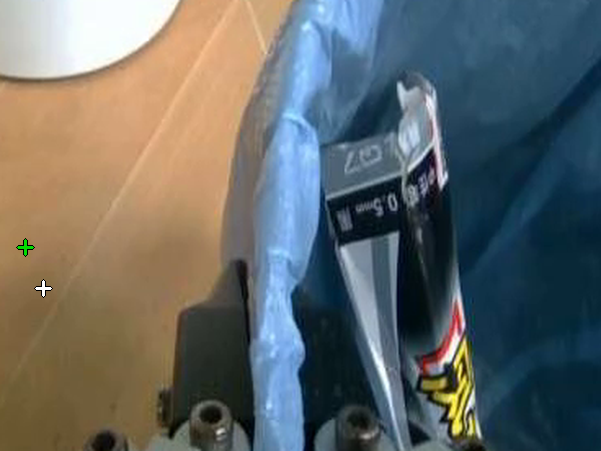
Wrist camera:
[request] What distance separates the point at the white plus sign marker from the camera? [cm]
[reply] 41.5 cm.
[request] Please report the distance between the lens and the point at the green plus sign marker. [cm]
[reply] 42.3 cm.
